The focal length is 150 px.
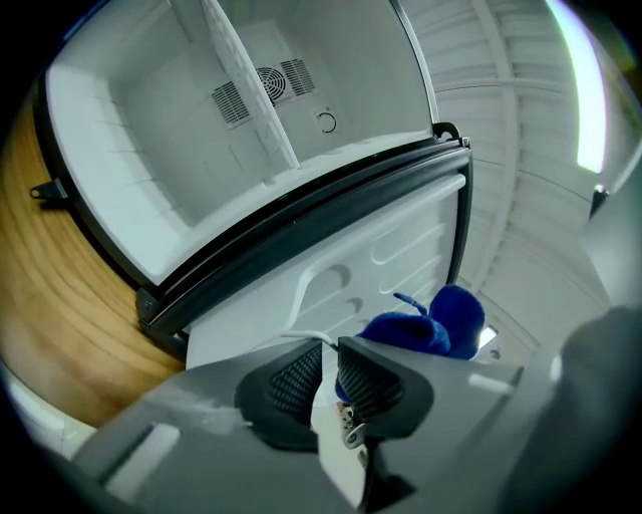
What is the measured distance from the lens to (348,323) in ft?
0.703

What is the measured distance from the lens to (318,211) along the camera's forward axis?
0.114m

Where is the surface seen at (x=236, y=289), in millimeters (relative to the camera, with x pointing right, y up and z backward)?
(-78, -25, -119)

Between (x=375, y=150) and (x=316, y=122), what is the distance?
0.220 m

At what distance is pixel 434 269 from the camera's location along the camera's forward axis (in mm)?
235

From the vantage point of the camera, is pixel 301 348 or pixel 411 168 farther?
pixel 411 168

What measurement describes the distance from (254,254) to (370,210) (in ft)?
0.342

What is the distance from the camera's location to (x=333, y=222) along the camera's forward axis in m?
0.122

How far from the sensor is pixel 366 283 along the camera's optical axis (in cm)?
18.4

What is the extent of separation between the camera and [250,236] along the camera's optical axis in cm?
11.1

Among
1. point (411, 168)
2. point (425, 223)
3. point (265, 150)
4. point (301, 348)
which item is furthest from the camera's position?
point (265, 150)

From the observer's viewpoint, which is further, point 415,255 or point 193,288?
point 415,255

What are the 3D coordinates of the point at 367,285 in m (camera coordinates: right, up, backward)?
(0.053, -0.031, -0.187)

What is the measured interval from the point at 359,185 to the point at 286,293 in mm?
105

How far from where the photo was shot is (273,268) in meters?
0.124

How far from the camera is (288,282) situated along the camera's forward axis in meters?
0.115

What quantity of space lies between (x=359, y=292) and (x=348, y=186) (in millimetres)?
127

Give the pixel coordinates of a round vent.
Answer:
[269, 83]
